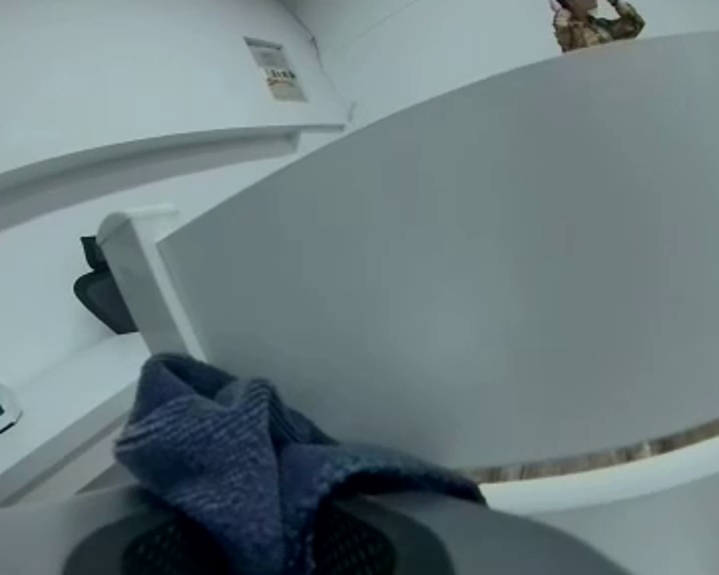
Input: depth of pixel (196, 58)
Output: 133.6 centimeters
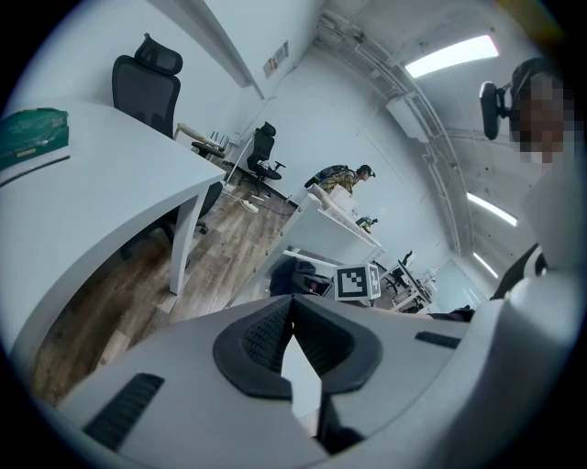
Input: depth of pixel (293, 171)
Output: 259.0 centimeters
